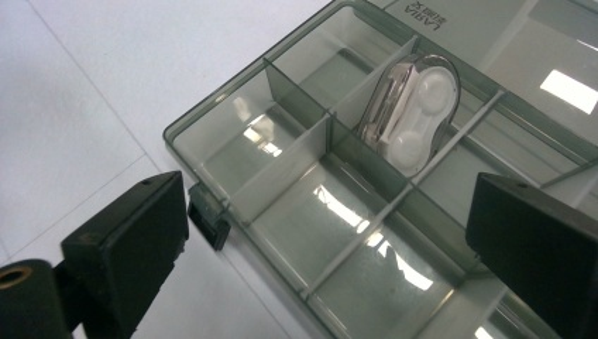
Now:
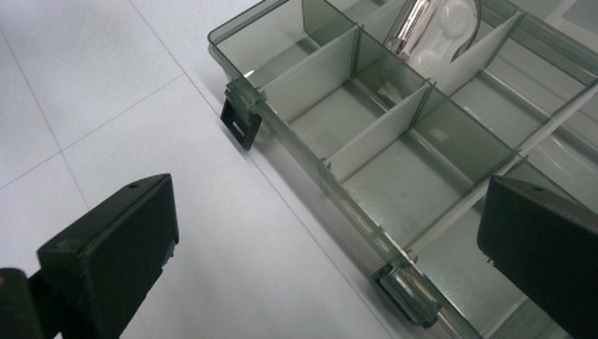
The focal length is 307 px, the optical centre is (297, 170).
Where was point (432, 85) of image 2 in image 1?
[415, 187]
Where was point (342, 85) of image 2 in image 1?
[318, 161]
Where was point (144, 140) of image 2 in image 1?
hidden
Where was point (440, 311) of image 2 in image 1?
out of view
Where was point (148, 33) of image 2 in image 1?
[103, 106]
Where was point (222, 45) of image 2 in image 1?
[179, 138]
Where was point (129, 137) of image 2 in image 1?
hidden
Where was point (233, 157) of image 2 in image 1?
[204, 254]
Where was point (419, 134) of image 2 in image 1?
[404, 217]
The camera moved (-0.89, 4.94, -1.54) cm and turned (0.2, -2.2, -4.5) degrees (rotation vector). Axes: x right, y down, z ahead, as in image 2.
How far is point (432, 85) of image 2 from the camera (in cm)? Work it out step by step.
Same point in image 1: (415, 187)
Lens distortion: small
Corrected for the turn = (415, 187) rotated by (-0.2, 2.2, 4.5) degrees = (427, 198)
Disparity in y = 198 - 85 = 113 px
Pixels from centre = 198 - 170 = 28 px
Depth = (focal length * move down - pixels from centre * move ahead) / disparity = (307 * 4.94 - 28 * (-1.54)) / 113 = (1516.58 - (-43.12)) / 113 = 1559.7 / 113 = 13.8 cm
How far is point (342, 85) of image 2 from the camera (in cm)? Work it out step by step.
Same point in image 1: (318, 161)
Lens distortion: small
Corrected for the turn = (318, 161) rotated by (-0.2, 2.2, 4.5) degrees = (330, 164)
Disparity in y = 164 - 85 = 79 px
Pixels from centre = 164 - 170 = -6 px
Depth = (focal length * move down - pixels from centre * move ahead) / disparity = (307 * 4.94 - (-6) * (-1.54)) / 79 = (1516.58 - 9.24) / 79 = 1507.34 / 79 = 19.1 cm
